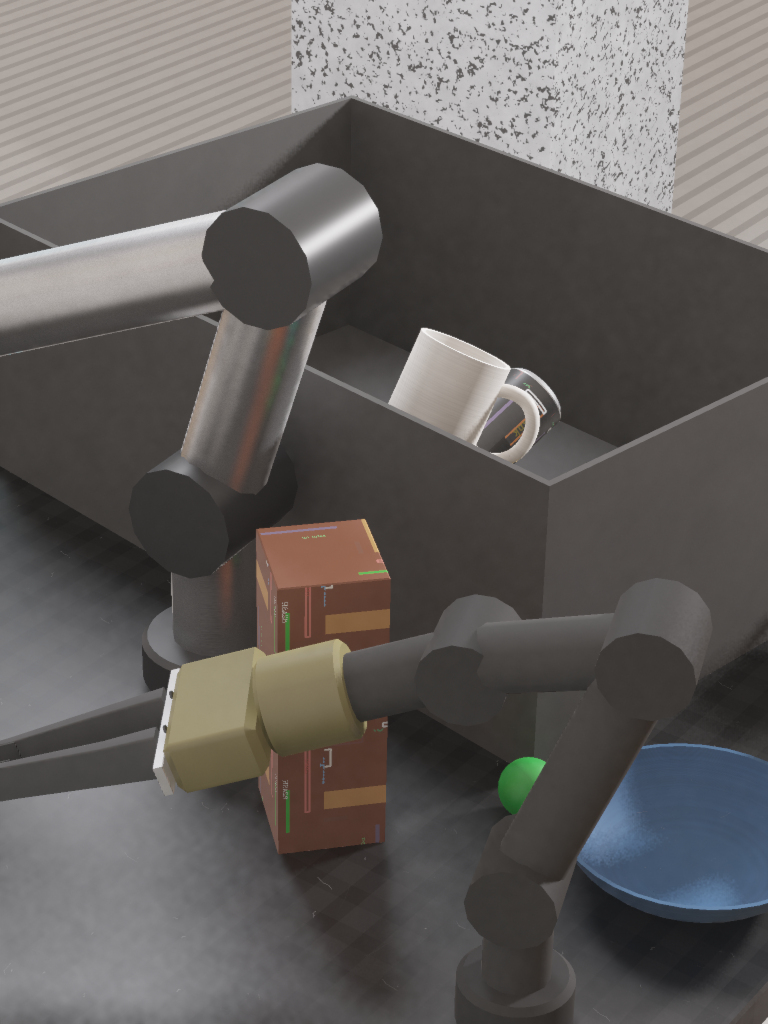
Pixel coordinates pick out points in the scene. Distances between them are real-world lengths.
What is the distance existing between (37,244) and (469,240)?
41.1 cm

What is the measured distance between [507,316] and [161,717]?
2.465ft

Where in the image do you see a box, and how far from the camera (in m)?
(308,609), 1.456 m

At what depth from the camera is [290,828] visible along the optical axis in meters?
1.532

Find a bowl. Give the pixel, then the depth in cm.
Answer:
(686, 835), 155.9 cm

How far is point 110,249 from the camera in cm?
153.8

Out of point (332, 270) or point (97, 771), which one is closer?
point (97, 771)

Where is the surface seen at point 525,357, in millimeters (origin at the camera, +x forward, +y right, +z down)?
(2072, 120, -131)

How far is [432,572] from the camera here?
1624 mm

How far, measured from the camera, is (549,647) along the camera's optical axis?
1.297 m

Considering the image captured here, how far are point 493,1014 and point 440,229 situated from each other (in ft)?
2.950

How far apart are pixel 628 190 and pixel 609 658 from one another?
10.288ft

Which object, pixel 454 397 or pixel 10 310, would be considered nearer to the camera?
pixel 10 310

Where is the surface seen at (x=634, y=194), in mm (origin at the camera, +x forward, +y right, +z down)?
(4318, 444, -563)

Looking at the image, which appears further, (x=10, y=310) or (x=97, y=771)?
(x=10, y=310)

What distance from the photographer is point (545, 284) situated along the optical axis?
6.644 ft

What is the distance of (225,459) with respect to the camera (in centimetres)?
159.3

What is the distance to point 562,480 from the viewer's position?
151.9cm

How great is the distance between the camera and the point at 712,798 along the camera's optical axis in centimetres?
157.7
